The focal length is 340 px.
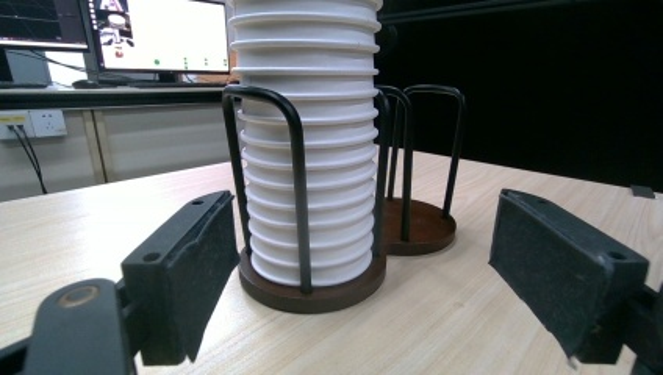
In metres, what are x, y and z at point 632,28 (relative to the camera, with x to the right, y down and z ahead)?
(0.741, -0.392, 0.832)

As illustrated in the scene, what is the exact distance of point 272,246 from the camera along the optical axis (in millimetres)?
209

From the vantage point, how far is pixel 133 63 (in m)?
1.541

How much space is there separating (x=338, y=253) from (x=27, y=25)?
174.1 centimetres

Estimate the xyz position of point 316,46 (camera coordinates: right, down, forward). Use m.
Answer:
(-0.007, -0.070, 0.166)

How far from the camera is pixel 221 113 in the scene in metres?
1.575

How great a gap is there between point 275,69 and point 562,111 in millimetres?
1064

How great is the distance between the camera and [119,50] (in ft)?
4.910

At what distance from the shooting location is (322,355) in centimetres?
17.6

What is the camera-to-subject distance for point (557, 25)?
941 mm

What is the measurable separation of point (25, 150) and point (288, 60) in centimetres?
135.3

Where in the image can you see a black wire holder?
(297, 157)

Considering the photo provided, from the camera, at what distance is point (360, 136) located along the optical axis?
19.3 centimetres

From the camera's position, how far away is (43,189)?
1166mm

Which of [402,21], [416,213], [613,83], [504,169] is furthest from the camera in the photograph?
[402,21]

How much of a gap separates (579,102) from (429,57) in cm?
53.1

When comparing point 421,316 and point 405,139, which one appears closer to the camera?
point 421,316

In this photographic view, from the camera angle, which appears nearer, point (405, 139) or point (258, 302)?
point (258, 302)
